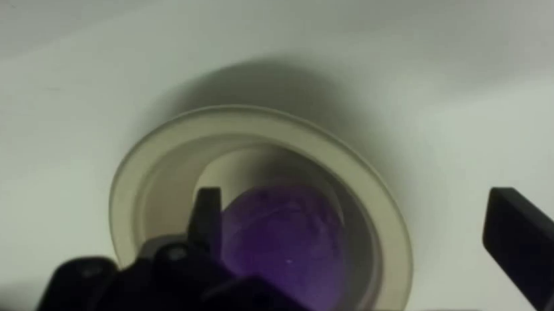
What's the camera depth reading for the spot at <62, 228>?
The camera is 32.8cm from the spot at <62, 228>.
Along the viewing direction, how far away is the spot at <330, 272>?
About 24.0cm.
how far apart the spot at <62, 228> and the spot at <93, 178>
Around 5.3cm, point to point.
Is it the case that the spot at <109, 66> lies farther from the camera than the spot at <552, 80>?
Yep
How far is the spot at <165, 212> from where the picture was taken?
Somewhere near 26.5cm.
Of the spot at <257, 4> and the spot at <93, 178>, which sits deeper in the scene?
The spot at <93, 178> is further.
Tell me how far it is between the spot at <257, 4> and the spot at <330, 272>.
Straight line: 13.5cm.
